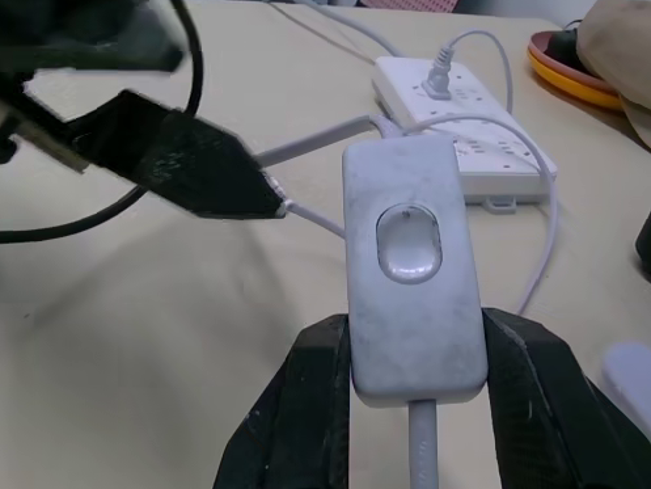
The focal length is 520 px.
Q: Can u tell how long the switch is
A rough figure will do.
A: 2 inches
